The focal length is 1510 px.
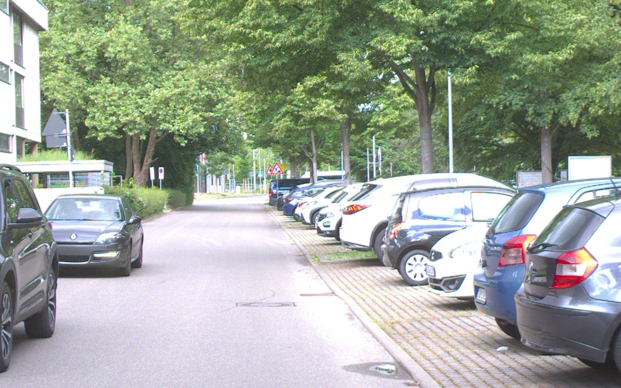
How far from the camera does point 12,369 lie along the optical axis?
12.6 m

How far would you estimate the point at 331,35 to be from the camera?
1160 inches

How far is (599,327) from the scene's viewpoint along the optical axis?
10515 mm

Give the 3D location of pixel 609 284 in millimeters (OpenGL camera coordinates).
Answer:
(2086, -628, -10552)

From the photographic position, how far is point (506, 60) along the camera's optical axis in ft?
99.1

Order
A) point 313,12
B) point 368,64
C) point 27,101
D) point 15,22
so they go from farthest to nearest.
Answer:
1. point 27,101
2. point 15,22
3. point 313,12
4. point 368,64

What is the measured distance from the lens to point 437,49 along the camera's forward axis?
93.4 ft

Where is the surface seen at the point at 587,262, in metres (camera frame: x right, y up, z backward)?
(1.96, -0.48, -10.72)

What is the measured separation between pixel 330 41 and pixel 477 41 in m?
2.92

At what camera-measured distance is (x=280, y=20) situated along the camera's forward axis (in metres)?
29.6

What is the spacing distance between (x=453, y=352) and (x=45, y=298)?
12.7 ft

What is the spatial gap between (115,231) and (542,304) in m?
16.0

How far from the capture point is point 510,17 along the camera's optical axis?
3308cm

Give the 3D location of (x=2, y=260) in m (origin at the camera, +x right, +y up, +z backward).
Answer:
(-2.54, -0.54, -12.44)

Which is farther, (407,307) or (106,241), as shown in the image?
(106,241)

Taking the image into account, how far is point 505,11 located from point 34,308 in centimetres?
1837

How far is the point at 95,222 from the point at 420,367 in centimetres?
1475

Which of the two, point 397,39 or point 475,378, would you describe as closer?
point 475,378

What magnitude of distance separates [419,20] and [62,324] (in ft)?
46.8

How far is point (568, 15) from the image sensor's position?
29.9 meters

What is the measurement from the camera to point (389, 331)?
16.5m

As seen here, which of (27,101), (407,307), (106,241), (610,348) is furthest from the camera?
(27,101)

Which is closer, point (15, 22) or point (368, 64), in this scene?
point (368, 64)
